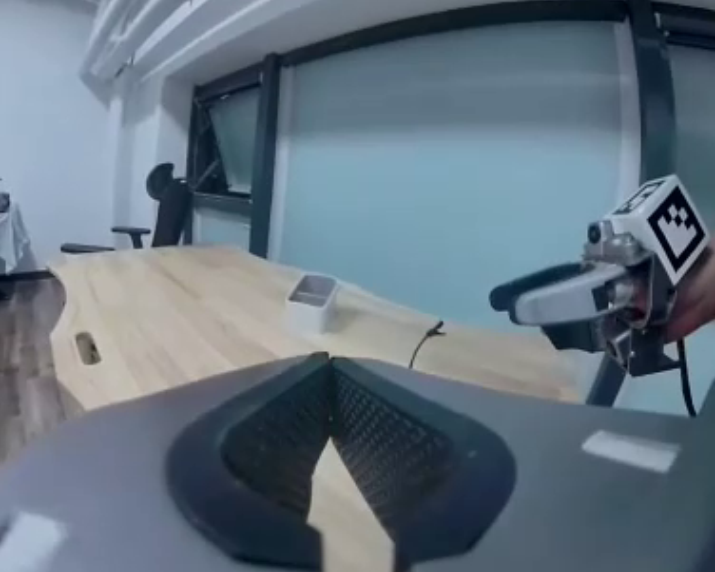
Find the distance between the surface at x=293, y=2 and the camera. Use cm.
80.8 cm

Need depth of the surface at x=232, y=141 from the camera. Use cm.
187.6 cm

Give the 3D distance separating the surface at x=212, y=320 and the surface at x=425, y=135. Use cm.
103.8 cm

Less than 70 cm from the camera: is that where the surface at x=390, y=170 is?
No

